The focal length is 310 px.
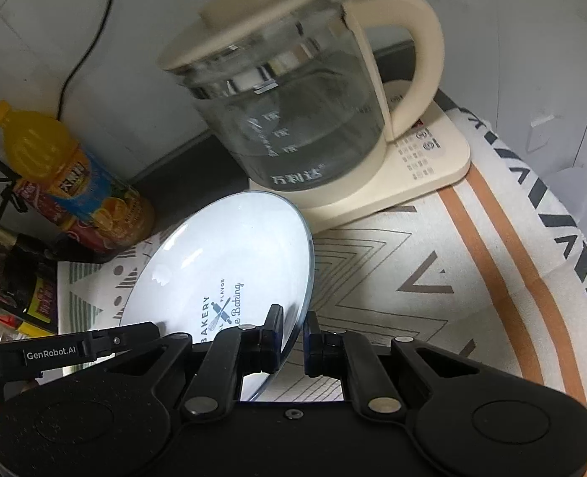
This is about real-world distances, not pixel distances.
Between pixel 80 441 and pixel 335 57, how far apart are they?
0.228m

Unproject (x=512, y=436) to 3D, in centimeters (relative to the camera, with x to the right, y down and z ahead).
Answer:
(4.1, 3.7, 3.9)

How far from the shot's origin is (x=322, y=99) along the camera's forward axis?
7.91 inches

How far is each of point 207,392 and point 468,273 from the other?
23.0 cm

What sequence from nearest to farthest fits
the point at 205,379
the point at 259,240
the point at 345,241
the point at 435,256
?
the point at 205,379 < the point at 259,240 < the point at 435,256 < the point at 345,241

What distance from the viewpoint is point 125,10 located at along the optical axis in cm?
24.1

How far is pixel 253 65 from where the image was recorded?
17.2cm

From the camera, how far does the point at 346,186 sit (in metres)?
0.268

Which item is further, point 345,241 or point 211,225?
point 345,241

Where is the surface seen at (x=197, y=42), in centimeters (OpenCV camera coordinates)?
(-6.5, -13.2, 17.4)

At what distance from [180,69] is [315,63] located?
0.303 ft

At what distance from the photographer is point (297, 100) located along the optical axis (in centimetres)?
19.5

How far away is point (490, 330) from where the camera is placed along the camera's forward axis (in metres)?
0.195

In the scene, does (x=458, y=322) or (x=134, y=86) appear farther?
(x=134, y=86)

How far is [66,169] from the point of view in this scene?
296mm

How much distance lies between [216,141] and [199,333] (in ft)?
0.951

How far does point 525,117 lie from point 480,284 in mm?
526

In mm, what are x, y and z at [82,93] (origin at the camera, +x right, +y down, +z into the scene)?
(-272, -188, 302)

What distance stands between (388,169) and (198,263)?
186 mm

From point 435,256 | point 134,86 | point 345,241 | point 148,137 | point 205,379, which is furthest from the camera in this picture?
point 148,137

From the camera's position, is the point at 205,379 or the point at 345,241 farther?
the point at 345,241

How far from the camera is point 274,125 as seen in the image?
205 mm

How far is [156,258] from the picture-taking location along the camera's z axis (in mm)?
228
